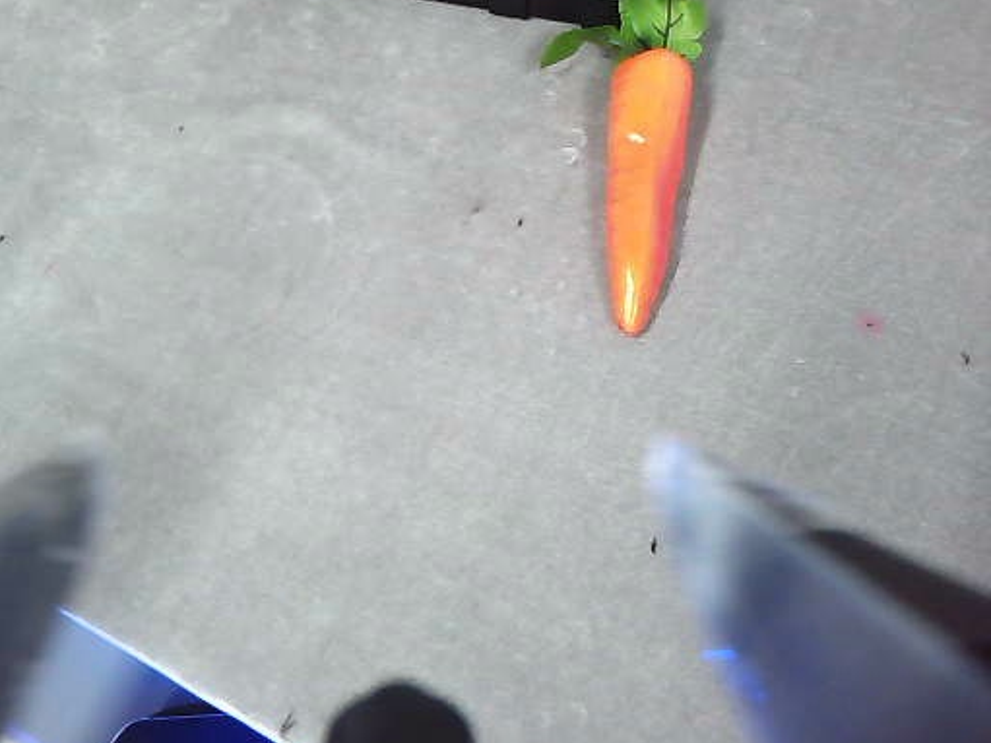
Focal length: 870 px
Q1. For alignment with the carrot at (662, 30), is a rightward move of the end effector required?
A: Yes
B: No
A1. A

Q2. Tool tip moves 70 centimeters along its heading. Still short of the carrot at (662, 30) afterwards?
A: No
B: Yes
A2. A

Q3. Is the carrot at (662, 30) higher or lower than the gripper's aim point in the wrist camera, and by what distance?
A: down 3.6 centimeters
B: up 3.6 centimeters
A3. B

